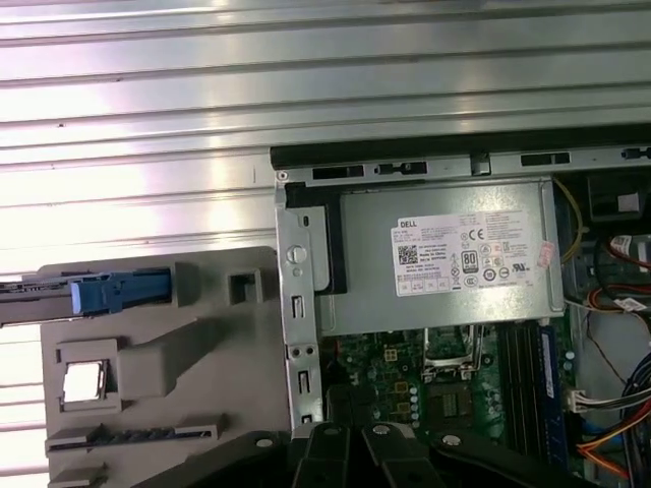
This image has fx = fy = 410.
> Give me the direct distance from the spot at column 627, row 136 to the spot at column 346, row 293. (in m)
About 0.173 meters.
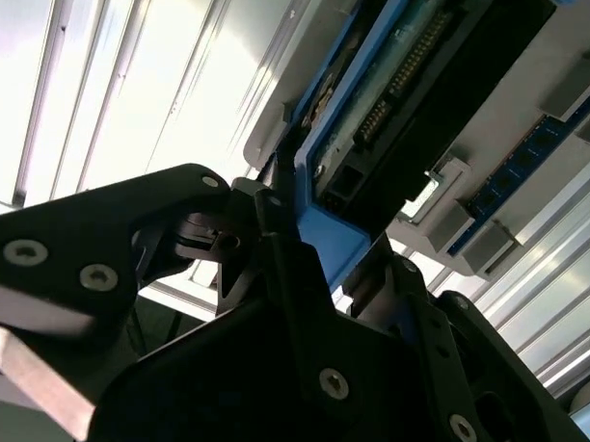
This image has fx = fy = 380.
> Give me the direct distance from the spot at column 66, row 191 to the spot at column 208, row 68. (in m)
About 0.144 meters.
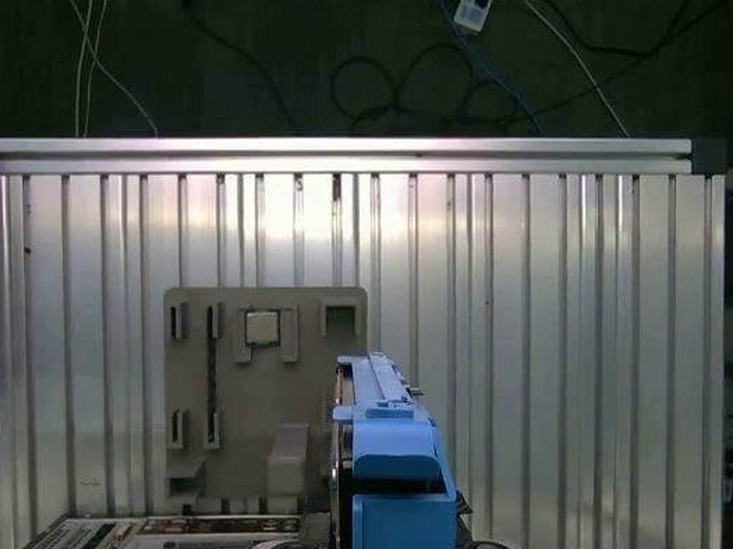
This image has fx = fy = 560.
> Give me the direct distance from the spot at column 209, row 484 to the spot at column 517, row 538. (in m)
About 0.333 meters.
